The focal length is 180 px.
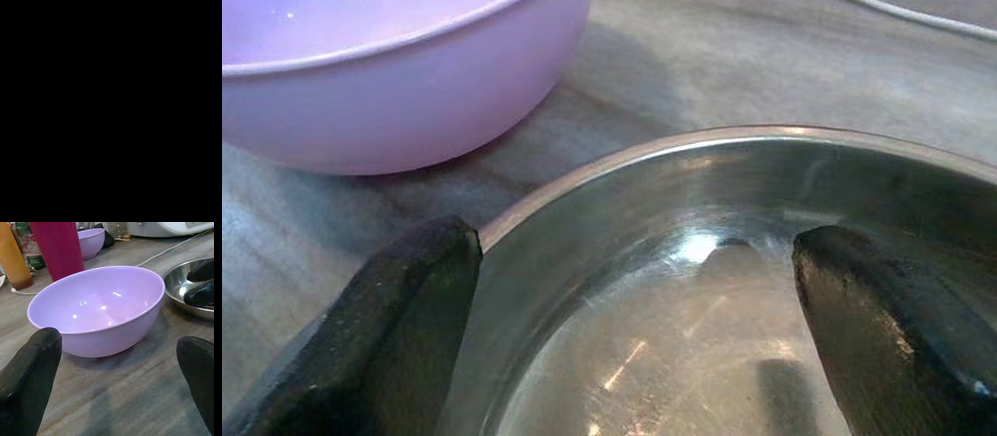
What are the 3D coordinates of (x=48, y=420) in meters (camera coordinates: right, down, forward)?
(-0.049, 0.077, 0.151)

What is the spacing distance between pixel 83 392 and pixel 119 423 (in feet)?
0.145

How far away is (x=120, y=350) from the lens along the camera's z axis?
6.70 inches

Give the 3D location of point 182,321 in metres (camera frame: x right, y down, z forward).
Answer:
(0.093, -0.009, 0.221)

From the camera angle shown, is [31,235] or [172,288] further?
[31,235]

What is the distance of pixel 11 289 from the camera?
0.439 m

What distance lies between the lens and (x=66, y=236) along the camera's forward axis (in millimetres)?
366

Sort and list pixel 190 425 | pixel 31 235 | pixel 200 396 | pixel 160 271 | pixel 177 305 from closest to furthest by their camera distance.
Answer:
pixel 200 396, pixel 190 425, pixel 177 305, pixel 160 271, pixel 31 235

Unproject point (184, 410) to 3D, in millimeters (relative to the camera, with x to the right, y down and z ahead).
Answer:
(60, 63, 138)

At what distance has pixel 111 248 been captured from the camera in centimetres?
57.8

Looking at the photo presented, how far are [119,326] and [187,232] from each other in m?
0.486

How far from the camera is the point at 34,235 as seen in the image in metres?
0.369

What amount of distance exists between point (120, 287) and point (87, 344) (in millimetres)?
123

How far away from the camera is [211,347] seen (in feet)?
0.255

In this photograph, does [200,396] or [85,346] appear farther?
[85,346]

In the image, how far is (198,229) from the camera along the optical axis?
49.2cm

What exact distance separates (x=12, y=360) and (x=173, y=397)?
128 mm

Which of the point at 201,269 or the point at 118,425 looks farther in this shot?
the point at 201,269

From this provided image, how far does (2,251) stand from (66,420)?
383 mm

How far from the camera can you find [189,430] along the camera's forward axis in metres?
0.126

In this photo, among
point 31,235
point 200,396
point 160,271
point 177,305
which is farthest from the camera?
point 31,235

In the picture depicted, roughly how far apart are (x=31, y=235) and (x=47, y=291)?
1.166ft

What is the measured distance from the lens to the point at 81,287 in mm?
253
